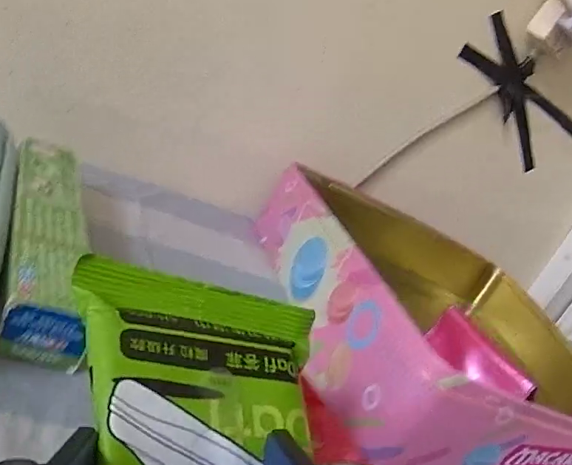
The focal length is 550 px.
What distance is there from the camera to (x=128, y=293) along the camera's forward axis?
0.147 m

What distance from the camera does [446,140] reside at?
58.2cm

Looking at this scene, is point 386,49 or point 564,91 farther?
point 564,91

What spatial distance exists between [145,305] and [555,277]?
0.730 m

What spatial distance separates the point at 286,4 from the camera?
17.84 inches

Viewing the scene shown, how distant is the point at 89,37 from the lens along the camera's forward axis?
1.347 ft

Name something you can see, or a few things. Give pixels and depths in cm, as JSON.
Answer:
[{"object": "pink packet", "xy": [477, 362], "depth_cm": 39.8}, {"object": "green toothpaste box", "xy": [41, 250], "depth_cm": 23.8}, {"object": "green snack packet", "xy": [196, 370], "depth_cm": 14.4}, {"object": "open pink biscuit tin", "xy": [387, 370], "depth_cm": 28.2}]

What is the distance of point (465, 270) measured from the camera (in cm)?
62.6

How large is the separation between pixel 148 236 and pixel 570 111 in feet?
1.781

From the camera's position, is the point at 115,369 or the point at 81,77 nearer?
the point at 115,369

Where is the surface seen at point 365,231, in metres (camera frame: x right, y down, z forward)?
(0.083, -0.002, 0.572)

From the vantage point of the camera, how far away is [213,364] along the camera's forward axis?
14.9cm

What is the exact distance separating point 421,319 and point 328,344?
236 millimetres

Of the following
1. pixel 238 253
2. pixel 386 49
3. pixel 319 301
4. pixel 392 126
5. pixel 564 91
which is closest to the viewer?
pixel 319 301

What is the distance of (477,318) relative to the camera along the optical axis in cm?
63.3

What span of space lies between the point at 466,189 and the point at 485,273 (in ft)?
0.331

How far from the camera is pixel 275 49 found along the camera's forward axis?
1.547 ft

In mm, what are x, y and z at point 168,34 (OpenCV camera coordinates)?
(-91, -167, 433)
